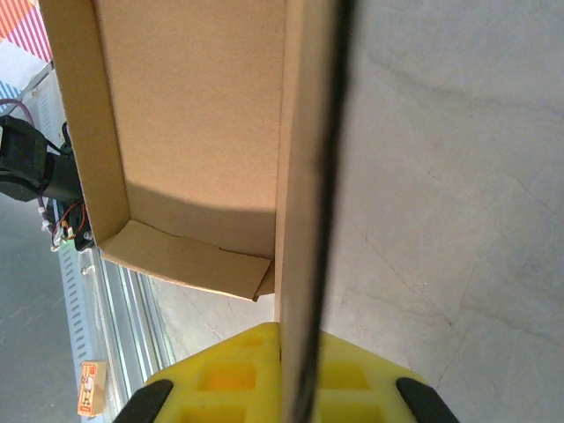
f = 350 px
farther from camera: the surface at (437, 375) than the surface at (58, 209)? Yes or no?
No
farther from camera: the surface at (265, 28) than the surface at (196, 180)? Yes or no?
No
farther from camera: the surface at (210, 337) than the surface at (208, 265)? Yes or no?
Yes
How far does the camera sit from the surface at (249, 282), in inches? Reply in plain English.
About 9.8 inches from the camera.
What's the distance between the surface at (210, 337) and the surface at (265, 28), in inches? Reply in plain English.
Around 12.0 inches, point to point.
